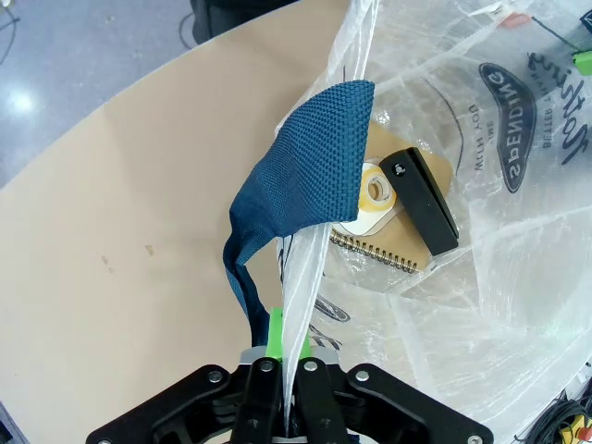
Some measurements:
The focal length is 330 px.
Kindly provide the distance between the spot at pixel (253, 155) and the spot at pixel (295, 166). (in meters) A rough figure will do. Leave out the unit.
0.28
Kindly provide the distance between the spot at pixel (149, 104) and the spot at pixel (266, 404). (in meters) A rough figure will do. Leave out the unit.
0.39
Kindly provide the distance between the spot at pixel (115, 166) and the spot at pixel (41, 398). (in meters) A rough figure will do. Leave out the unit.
0.35
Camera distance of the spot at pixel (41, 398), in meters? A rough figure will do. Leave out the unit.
0.34
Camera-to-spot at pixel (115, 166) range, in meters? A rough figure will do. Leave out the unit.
0.36
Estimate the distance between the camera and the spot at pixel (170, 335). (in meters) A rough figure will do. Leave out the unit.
0.36
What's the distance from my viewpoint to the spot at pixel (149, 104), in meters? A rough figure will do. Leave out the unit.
0.36
